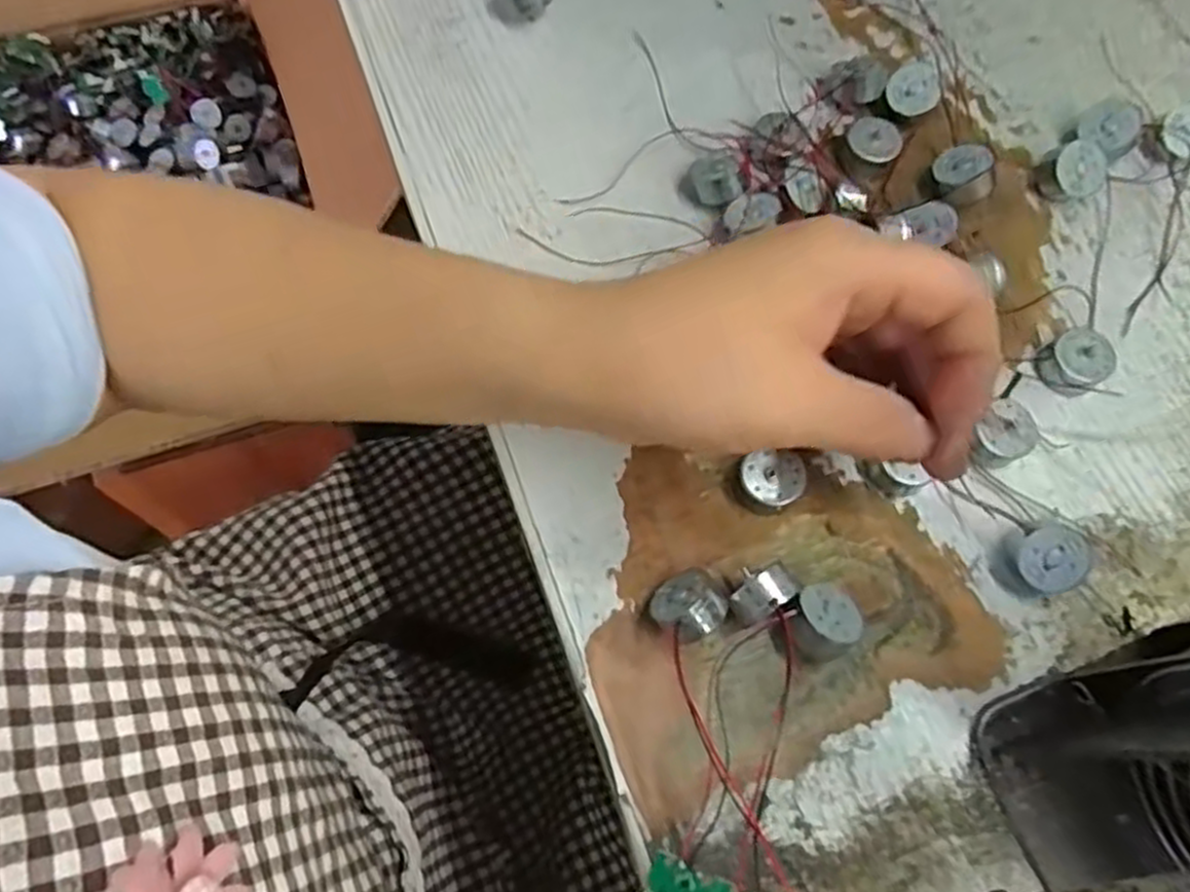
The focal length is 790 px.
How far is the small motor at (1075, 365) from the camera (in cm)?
31.1
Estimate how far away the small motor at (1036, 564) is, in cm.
27.9
